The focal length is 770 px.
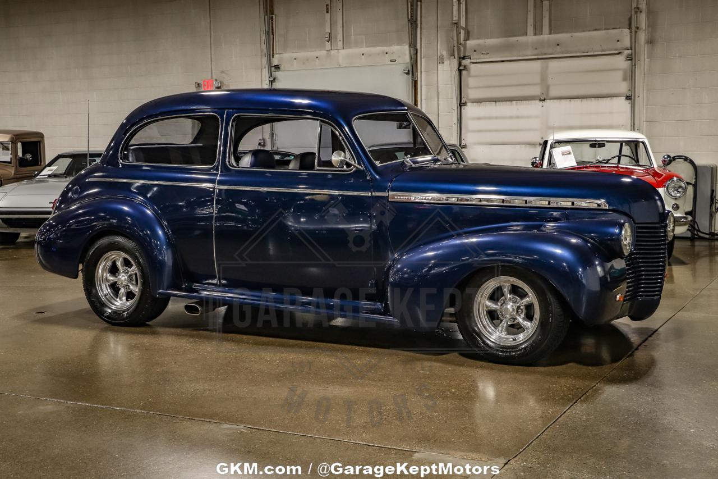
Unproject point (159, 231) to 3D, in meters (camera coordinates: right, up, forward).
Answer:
(-1.49, 0.06, 5.73)

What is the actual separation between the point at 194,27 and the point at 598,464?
14.7 meters

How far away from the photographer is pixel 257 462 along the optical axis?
3.35 meters

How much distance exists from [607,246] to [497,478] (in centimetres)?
203

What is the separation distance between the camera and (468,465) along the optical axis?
130 inches

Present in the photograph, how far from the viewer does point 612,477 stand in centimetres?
316

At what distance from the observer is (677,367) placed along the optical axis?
4.82 m

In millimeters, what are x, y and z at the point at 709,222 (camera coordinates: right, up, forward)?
(5620, 279, 12367)

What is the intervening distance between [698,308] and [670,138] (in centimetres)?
706

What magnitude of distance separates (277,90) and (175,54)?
11432mm

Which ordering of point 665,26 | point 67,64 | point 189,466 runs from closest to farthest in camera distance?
point 189,466 → point 665,26 → point 67,64

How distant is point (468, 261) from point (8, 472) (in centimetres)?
278

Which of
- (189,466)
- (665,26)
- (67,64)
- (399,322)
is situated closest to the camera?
(189,466)

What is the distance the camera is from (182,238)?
5719mm

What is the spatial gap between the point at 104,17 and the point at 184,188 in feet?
42.1

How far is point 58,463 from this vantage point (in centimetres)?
337

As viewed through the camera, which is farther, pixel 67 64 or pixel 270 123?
pixel 67 64

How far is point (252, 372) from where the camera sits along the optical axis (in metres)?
4.80

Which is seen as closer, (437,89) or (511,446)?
(511,446)

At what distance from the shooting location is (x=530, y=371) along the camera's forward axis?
4734mm

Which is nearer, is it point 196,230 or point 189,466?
point 189,466

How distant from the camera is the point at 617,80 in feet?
42.4

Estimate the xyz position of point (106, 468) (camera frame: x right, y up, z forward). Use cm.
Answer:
(-108, -98, 330)
